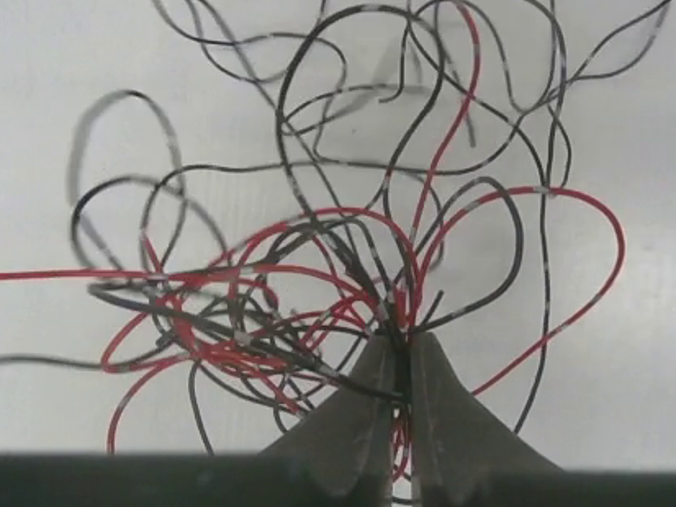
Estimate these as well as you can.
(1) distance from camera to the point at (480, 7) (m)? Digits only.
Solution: 0.275
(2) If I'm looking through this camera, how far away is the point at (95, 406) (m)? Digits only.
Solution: 0.322
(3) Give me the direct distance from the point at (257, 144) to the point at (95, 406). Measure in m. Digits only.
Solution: 0.150
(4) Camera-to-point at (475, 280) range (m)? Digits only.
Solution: 0.275
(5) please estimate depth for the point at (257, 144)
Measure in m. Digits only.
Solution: 0.300
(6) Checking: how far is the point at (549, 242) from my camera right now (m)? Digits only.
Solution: 0.267
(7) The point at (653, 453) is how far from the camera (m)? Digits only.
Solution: 0.255
